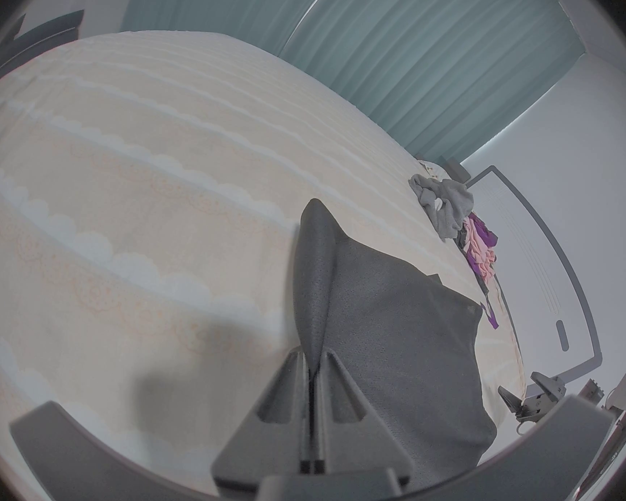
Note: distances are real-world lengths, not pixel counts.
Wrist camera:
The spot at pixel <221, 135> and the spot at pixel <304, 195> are 10.1 centimetres apart.
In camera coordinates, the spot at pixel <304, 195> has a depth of 17.5 centimetres.
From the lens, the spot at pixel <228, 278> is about 9.9 centimetres away.
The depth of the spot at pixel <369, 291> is 15.5 centimetres.
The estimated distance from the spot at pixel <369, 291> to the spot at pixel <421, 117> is 168.3 centimetres.
